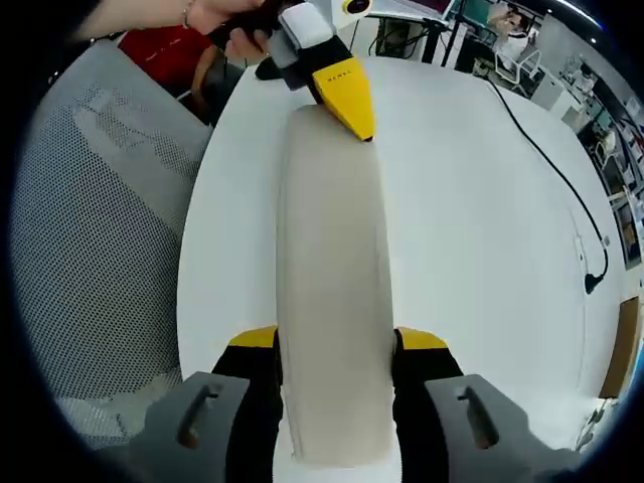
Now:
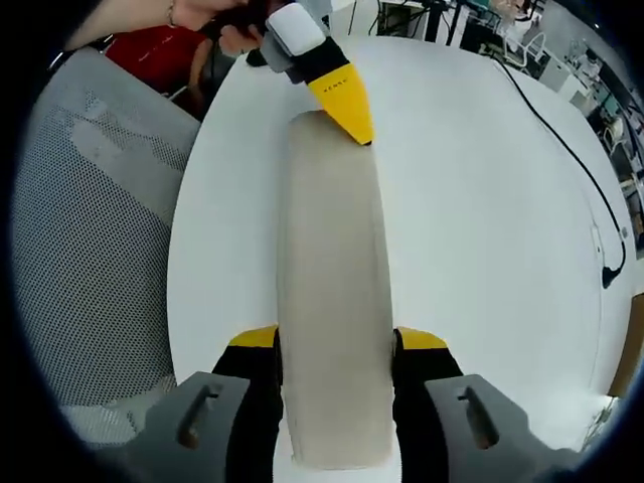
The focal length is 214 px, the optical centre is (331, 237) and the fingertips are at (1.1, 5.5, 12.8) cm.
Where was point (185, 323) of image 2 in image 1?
[193, 321]
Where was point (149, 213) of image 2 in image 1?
[156, 217]
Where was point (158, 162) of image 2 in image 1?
[169, 168]
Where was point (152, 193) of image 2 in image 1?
[162, 199]
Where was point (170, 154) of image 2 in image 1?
[181, 161]
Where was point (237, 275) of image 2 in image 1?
[245, 278]
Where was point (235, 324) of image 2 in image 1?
[237, 324]
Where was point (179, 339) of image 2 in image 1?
[187, 335]
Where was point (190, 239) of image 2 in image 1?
[199, 246]
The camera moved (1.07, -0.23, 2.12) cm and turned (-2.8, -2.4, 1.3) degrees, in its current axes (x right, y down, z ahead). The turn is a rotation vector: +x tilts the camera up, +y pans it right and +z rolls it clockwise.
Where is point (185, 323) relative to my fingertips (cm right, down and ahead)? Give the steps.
Same point in image 1: (193, 321)
Lens distortion: too large to triangulate
Depth ≈ 14.8 cm
Right of the camera ≈ -13.2 cm
Down from the camera ≈ 7.8 cm
Offset = (right, down, depth) - fingertips = (-13.2, 7.8, 14.8) - (1.1, 5.5, 12.8) = (-14.3, 2.3, 2.0) cm
Is that point where the fingertips would close? no
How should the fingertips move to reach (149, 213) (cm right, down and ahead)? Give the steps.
Same point in image 1: (156, 217)
Lens distortion: too large to triangulate
Depth ≈ 16.6 cm
Right of the camera ≈ -19.6 cm
Down from the camera ≈ -2.5 cm
Offset = (right, down, depth) - fingertips = (-19.6, -2.5, 16.6) - (1.1, 5.5, 12.8) = (-20.7, -8.0, 3.8) cm
Is that point where the fingertips would close? no
